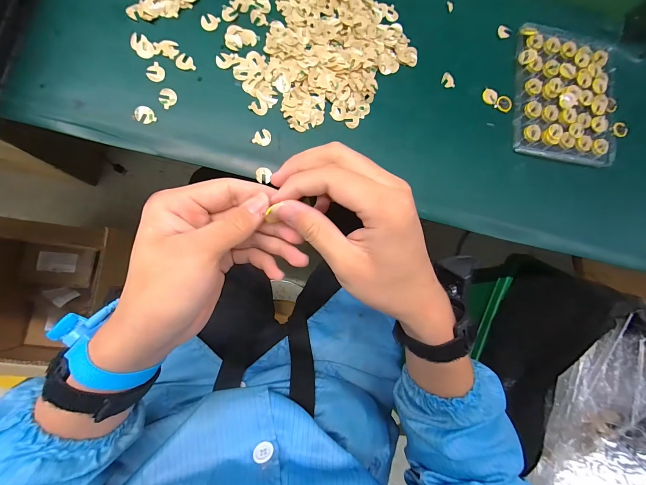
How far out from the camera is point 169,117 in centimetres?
30.3

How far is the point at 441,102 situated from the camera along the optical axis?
35.4cm

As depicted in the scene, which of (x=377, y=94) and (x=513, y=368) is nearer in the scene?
(x=377, y=94)

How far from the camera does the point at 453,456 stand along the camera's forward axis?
10.29 inches

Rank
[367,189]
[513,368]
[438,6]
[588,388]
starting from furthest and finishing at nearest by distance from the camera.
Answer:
[588,388]
[513,368]
[438,6]
[367,189]

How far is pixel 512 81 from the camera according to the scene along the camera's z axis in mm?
364

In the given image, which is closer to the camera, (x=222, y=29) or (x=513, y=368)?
(x=222, y=29)

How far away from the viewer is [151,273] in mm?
172

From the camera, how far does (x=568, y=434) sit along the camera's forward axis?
1.656 ft

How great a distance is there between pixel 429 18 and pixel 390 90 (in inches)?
4.39

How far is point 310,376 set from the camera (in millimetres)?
370

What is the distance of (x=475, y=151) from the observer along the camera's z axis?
1.166 ft

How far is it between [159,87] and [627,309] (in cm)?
60.2

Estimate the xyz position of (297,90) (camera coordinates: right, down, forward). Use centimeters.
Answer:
(-2.8, -17.2, 32.1)

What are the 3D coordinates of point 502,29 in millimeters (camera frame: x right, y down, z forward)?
(236, -280, 374)

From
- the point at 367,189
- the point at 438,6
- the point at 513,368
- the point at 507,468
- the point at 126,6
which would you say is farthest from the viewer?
the point at 513,368

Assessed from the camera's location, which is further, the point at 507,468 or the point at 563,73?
the point at 563,73

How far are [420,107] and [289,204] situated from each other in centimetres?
25.4

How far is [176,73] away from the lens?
30.5 centimetres

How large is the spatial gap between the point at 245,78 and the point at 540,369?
20.16 inches

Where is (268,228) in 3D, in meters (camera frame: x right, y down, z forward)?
(-0.042, -0.011, 0.220)

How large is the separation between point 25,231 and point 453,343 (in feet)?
2.411

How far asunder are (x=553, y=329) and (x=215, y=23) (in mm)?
575
